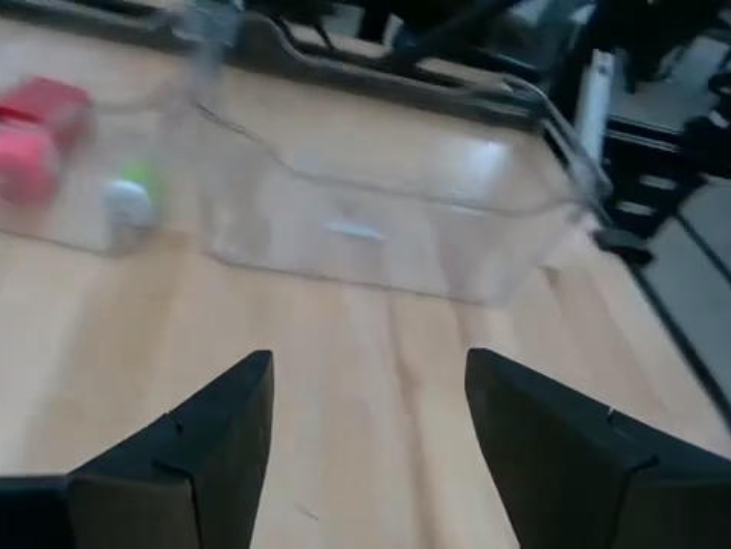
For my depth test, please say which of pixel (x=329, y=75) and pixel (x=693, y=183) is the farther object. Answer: pixel (x=693, y=183)
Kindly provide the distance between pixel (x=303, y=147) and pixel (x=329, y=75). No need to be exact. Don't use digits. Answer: fourteen centimetres
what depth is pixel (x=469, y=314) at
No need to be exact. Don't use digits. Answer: thirty-five centimetres
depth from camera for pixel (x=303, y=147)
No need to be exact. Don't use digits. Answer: forty-five centimetres
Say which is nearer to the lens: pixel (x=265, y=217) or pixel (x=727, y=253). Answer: pixel (x=265, y=217)
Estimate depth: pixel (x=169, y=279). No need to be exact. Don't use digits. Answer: thirty centimetres
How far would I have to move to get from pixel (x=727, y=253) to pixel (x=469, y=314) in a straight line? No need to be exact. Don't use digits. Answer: two hundred fifty-three centimetres
